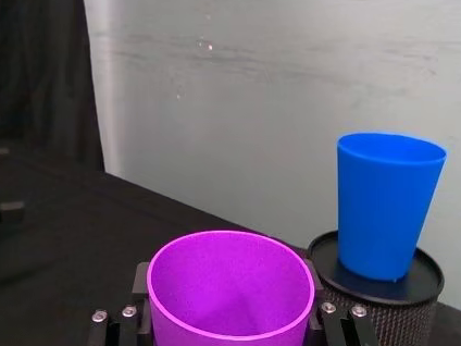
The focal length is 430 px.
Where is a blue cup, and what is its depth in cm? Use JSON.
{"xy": [388, 173], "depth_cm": 23.7}
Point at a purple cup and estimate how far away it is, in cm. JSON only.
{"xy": [232, 293], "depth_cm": 16.6}
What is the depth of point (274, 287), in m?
0.158
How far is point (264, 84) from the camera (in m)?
0.803
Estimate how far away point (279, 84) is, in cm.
78.2
